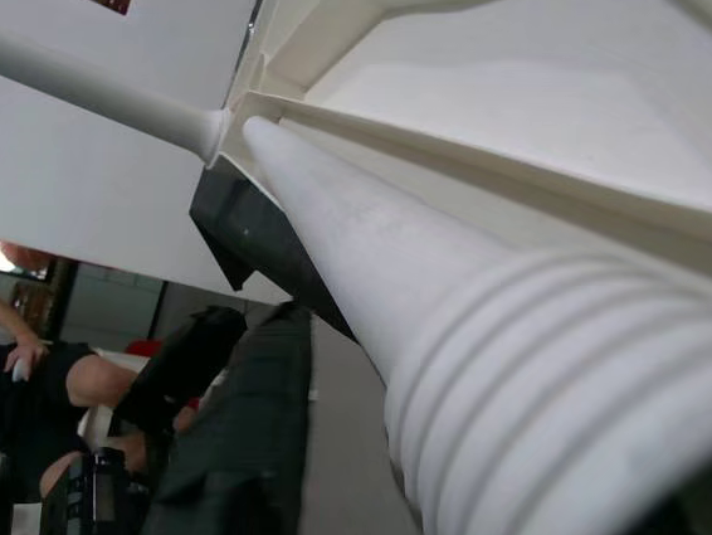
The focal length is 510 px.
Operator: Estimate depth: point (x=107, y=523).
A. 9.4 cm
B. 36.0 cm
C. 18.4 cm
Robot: C. 18.4 cm
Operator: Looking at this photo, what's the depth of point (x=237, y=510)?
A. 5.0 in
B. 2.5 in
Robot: B. 2.5 in
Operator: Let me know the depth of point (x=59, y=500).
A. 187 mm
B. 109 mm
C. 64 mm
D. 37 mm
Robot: A. 187 mm
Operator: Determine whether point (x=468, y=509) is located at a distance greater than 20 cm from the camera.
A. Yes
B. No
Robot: B. No
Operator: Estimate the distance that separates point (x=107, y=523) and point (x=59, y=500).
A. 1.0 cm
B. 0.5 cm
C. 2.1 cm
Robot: C. 2.1 cm
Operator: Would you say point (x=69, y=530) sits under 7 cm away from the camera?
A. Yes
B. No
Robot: B. No
